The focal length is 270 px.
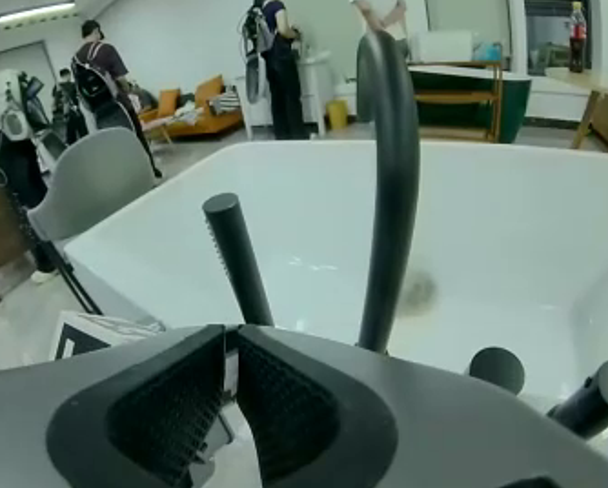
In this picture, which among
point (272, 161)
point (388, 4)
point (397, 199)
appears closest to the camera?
point (397, 199)

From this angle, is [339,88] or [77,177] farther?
[339,88]

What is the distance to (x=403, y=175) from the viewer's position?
0.139 metres

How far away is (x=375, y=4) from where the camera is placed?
1370 millimetres

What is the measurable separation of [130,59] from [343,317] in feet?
16.579

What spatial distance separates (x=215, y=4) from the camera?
249.7 centimetres

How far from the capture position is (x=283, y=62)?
208.9cm

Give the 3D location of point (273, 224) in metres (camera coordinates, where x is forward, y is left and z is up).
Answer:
(1.047, 0.112, 0.071)

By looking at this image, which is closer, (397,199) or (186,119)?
(397,199)

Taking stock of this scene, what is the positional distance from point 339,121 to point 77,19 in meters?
4.737

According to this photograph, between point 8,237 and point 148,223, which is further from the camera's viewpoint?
point 8,237

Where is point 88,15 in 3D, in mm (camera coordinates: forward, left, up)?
(2716, 3529, 3849)

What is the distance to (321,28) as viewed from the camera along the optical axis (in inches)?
97.16

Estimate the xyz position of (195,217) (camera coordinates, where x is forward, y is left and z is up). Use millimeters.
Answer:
(793, 327, 74)

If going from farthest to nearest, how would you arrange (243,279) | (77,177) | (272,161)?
(272,161)
(77,177)
(243,279)

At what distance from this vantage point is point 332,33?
248.4cm

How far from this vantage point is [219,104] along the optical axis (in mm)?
2876

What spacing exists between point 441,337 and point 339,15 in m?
3.035

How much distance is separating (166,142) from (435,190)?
3602mm

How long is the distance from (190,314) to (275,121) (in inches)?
96.08

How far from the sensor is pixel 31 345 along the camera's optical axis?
0.887m

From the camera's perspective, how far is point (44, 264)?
3.956 feet

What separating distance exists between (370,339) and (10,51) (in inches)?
214.48
